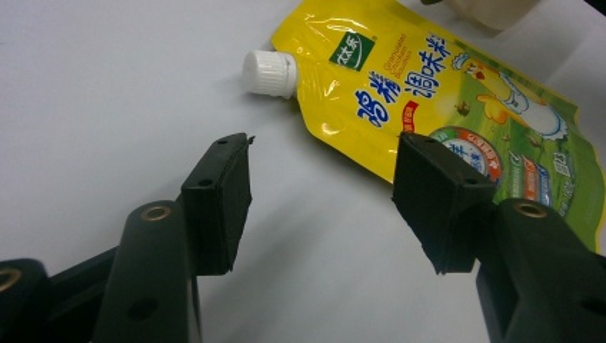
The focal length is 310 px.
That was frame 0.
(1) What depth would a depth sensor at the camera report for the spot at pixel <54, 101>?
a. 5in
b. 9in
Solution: a. 5in
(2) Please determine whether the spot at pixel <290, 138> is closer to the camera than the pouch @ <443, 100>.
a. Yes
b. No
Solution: a. Yes
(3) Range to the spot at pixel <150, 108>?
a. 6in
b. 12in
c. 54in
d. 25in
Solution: a. 6in
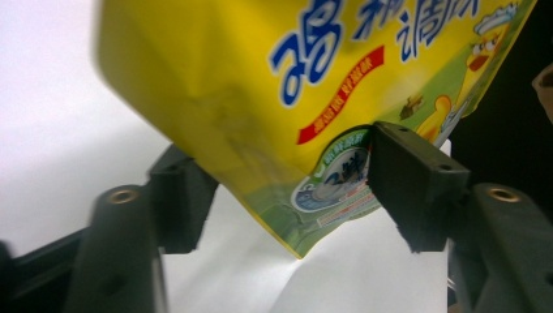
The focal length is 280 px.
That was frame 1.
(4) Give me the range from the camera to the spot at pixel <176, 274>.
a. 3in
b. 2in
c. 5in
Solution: c. 5in
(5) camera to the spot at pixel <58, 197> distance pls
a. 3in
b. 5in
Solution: b. 5in
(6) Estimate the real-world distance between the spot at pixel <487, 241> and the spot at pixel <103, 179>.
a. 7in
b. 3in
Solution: a. 7in
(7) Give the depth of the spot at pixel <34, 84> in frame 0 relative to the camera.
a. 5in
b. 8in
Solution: a. 5in
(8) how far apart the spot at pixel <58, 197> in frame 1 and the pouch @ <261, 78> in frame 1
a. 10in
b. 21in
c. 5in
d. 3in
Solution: c. 5in
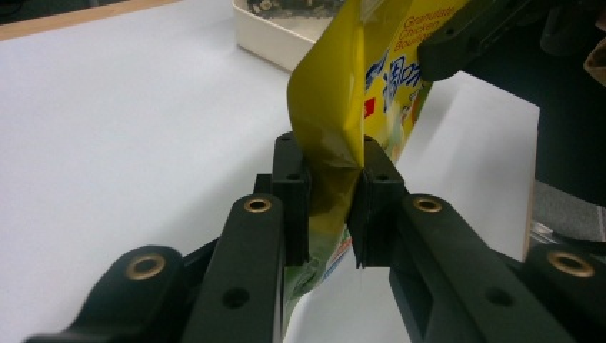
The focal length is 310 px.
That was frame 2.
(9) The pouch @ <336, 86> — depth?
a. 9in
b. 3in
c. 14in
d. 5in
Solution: b. 3in
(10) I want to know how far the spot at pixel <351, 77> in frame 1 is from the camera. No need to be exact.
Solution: 3in
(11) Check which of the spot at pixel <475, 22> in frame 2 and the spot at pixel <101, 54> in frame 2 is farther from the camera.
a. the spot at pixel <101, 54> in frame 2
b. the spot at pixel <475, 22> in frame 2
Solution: a. the spot at pixel <101, 54> in frame 2
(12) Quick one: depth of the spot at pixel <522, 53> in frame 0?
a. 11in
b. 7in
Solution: a. 11in
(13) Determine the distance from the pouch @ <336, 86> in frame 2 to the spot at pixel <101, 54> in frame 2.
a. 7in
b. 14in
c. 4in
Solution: b. 14in
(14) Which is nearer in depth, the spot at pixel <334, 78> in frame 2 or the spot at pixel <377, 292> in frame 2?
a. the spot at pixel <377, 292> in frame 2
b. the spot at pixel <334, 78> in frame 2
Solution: b. the spot at pixel <334, 78> in frame 2
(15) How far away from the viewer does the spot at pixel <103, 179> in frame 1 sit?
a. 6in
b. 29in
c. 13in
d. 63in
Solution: a. 6in
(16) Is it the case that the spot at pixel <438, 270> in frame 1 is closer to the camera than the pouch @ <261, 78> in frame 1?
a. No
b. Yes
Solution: a. No
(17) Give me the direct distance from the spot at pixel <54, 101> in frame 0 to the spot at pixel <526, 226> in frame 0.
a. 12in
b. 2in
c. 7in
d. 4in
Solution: c. 7in
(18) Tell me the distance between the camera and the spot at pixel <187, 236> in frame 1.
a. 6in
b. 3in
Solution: b. 3in
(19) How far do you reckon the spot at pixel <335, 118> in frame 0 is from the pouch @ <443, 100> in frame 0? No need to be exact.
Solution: 3in
